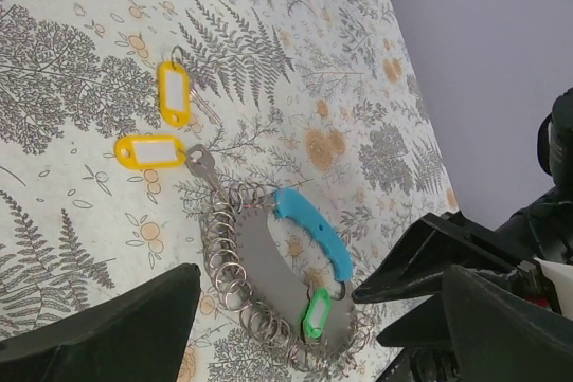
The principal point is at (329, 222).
Q1. In the camera frame (x right, y down, z forward), what are the coordinates of the silver key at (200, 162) if the origin is placed at the point where the gripper's fingertips meet? Use inches.
A1. (-3.4, -2.4, 5.7)

Q2. If the gripper had to move its fingertip point to the green key tag, what x, y, z displacement in inches along the camera axes (x right, y down, z forward) would that be?
A2. (-0.1, 2.1, 8.0)

